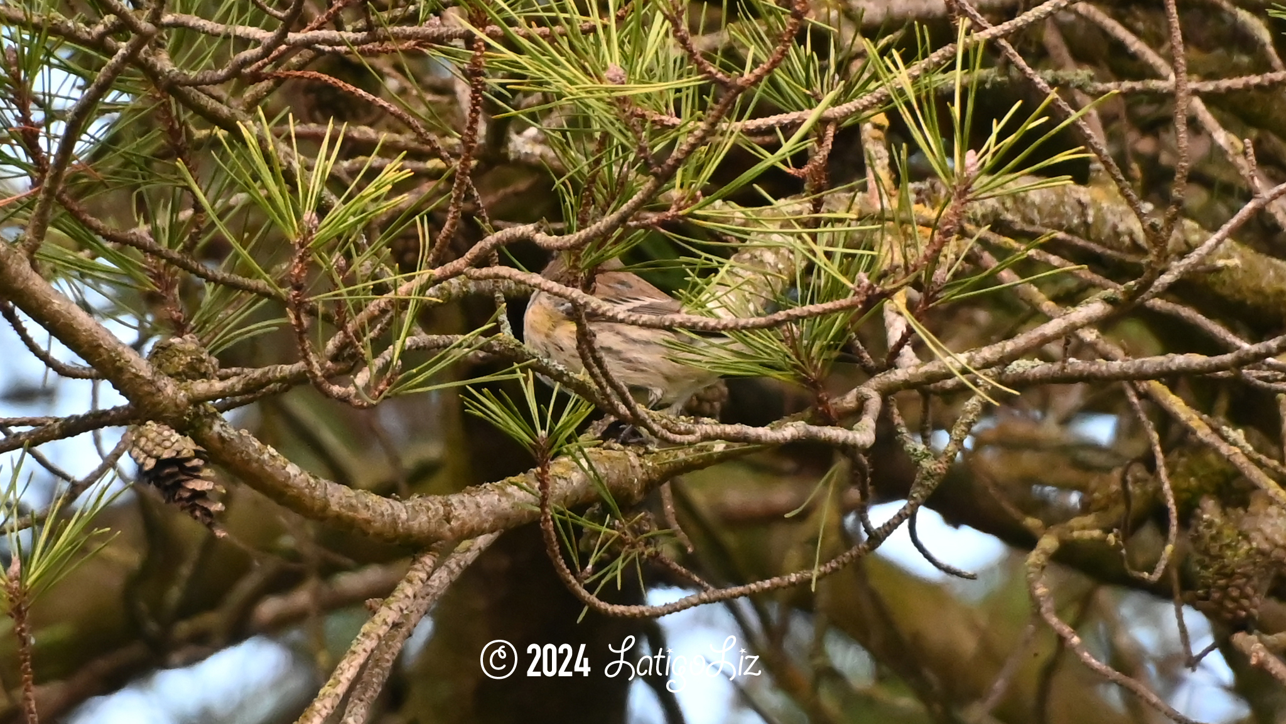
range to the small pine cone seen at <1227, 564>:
78.6 centimeters.
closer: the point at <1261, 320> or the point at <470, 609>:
The point at <1261, 320>.
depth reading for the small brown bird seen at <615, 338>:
90.0 centimeters.
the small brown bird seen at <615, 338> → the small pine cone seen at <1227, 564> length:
32.8 centimeters.
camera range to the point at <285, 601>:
99.1 centimeters.
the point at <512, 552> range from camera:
94.1 centimeters.
